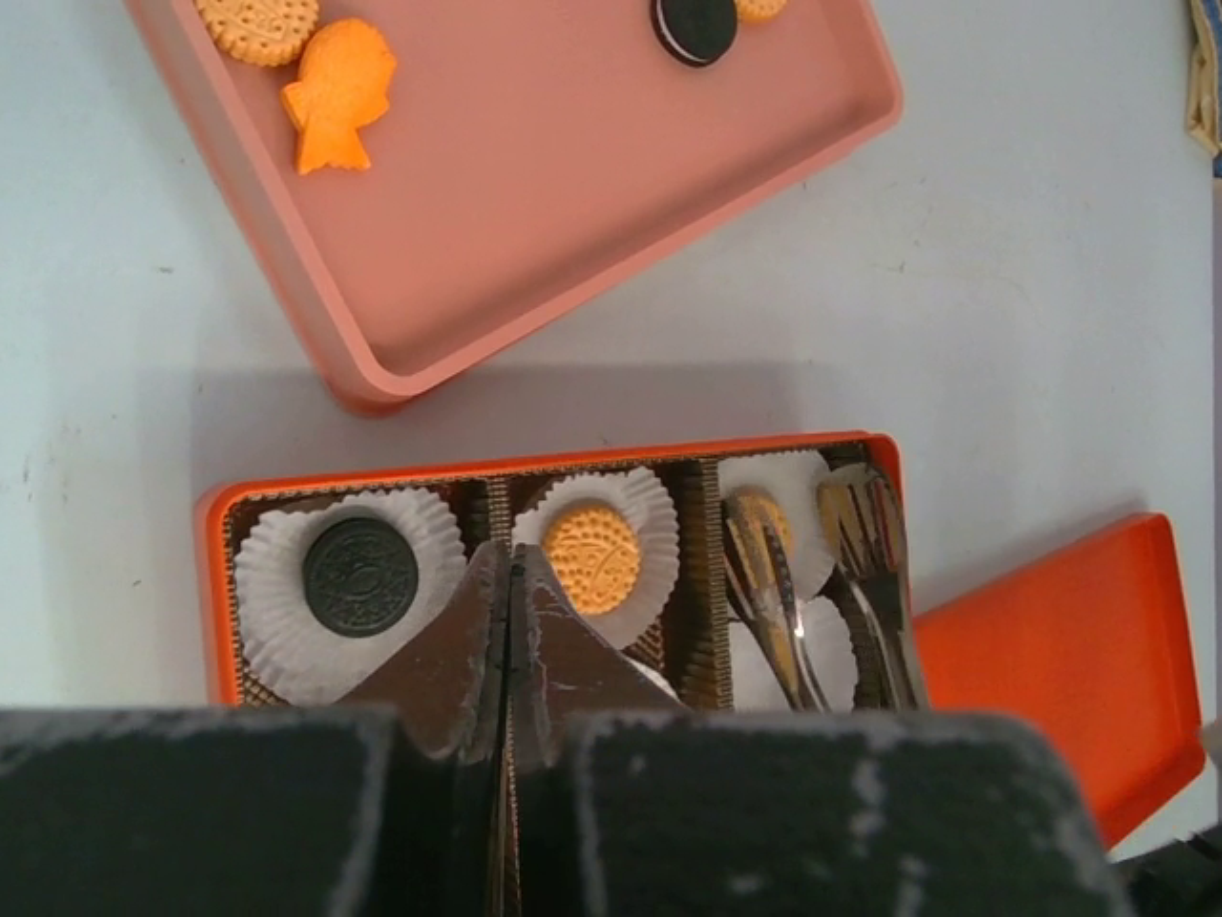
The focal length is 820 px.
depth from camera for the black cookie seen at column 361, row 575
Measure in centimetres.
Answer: 32.1 cm.
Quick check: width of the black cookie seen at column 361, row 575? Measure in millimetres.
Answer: 45 mm.
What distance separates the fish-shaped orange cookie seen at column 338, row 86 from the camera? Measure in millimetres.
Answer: 308 mm.
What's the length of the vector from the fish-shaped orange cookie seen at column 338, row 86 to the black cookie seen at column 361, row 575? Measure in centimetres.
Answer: 18.7 cm.
